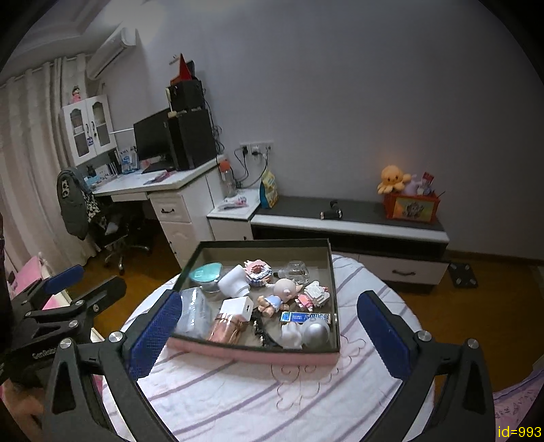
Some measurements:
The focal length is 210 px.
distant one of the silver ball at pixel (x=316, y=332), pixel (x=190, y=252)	Pixel (x=190, y=252).
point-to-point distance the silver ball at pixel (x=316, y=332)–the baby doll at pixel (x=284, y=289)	0.1 m.
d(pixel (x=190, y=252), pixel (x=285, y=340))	1.2 m.
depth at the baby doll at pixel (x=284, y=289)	0.3 m.
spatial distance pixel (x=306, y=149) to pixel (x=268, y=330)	1.2 m.
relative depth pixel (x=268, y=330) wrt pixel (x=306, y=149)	-0.9 m.
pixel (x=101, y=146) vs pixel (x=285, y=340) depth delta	1.3 m.
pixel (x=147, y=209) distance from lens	2.1 m.
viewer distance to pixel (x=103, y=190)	1.4 m.
